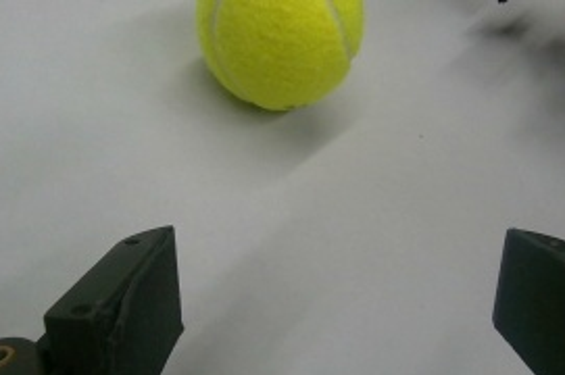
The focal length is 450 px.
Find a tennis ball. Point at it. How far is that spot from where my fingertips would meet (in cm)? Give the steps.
Where the fingertips would meet: at (332, 258), depth: about 11.2 cm
Tennis ball: at (278, 44), depth: about 15.7 cm
Forward = object depth - fingertip depth = 15.7 - 11.2 = 4.5 cm
Right of the fingertips: about -1.5 cm
Down from the fingertips: about -7.4 cm
Total distance = sqrt(forward^2 + right^2 + down^2) = sqrt(4.5^2 + (-1.5)^2 + (-7.4)^2) = 8.8 cm
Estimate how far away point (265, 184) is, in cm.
18.3
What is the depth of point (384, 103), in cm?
23.7
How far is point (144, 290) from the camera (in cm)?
8.0
